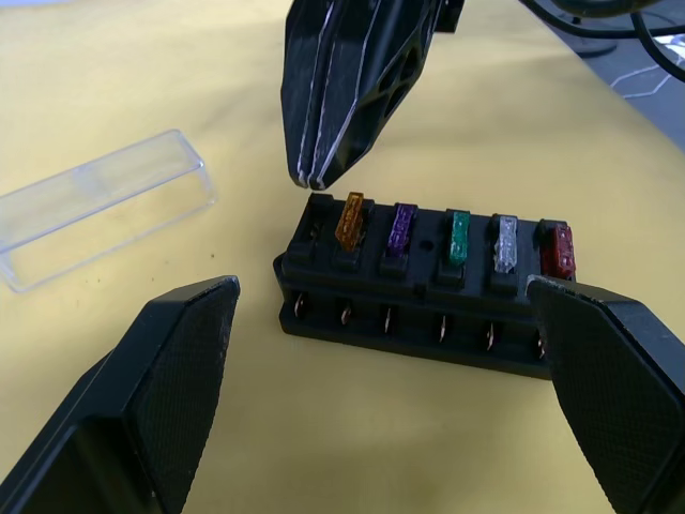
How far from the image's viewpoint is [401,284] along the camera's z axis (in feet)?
0.44

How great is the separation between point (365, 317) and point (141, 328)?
8.9 cm

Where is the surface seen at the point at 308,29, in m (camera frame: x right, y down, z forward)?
(-0.008, -0.051, 0.094)

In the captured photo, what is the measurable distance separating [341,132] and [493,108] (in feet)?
0.61

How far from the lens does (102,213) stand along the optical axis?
0.19 meters

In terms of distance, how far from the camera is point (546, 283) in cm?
9.5

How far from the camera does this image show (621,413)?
0.07 metres

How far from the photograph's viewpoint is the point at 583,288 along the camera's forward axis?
85mm

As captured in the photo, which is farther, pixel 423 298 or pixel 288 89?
pixel 423 298

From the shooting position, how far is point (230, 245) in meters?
0.18

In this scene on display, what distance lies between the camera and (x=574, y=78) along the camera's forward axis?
26.5cm

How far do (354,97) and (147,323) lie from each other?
6.1 centimetres

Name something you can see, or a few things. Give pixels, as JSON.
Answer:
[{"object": "clear cover", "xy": [96, 203]}]

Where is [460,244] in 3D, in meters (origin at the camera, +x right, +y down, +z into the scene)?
(0.037, -0.005, 0.136)

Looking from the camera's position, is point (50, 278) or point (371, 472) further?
point (50, 278)

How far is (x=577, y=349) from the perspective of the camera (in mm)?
80
